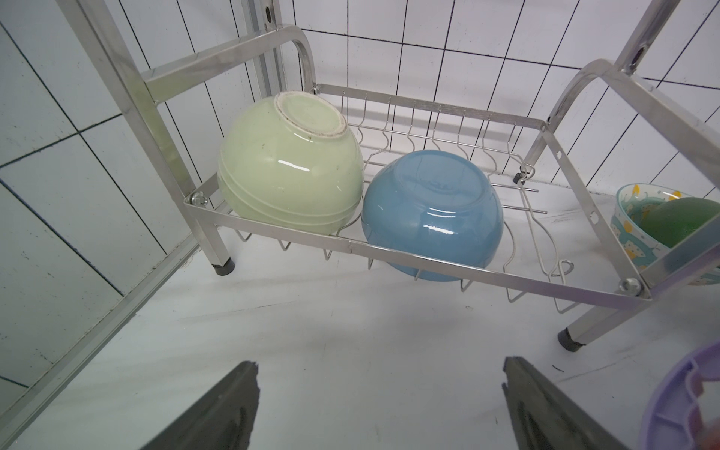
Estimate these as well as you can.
Sideways and up-down adjustment to point the claw at the blue bowl at [431, 207]? Tell me briefly.
Answer:
Jog 3.8 cm right and 2.5 cm up.
In the direction the gripper is pointing, how far off is the blue bowl at [431, 207]? Tell me briefly.
Answer:
About 8.8 cm.
